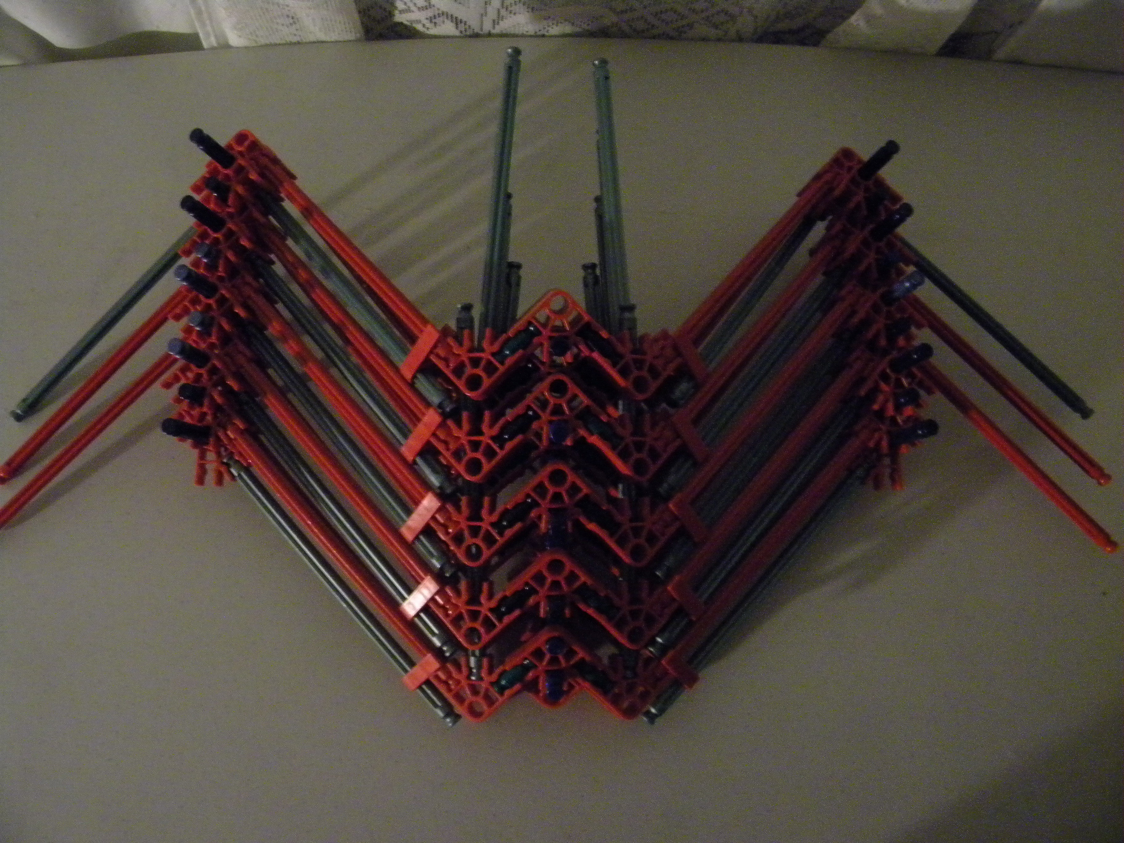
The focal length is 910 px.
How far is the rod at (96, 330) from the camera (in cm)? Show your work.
Edge pixels: (193, 232), (13, 420)
True size ≈ 10.7 cm
Size in pixels = √((193 - 13)² + (420 - 232)²) = 260 px
Distance from the camera = focal length · true size / size in pixels = 910 · 10.7 / 260 = 37.5 cm
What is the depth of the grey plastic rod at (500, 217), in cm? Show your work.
Edge pixels: (520, 50), (491, 329)
True size ≈ 10.3 cm
Size in pixels = √((520 - 491)² + (329 - 50)²) = 281 px
Distance from the camera = focal length · true size / size in pixels = 910 · 10.3 / 281 = 33.4 cm
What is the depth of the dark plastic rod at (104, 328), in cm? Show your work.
Edge pixels: (193, 231), (14, 419)
True size ≈ 10.7 cm
Size in pixels = √((193 - 14)² + (419 - 231)²) = 260 px
Distance from the camera = focal length · true size / size in pixels = 910 · 10.7 / 260 = 37.5 cm
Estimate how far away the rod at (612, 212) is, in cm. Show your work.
Edge pixels: (593, 62), (620, 331)
True size ≈ 10.0 cm
Size in pixels = √((620 - 593)² + (331 - 62)²) = 270 px
Distance from the camera = focal length · true size / size in pixels = 910 · 10.0 / 270 = 33.7 cm
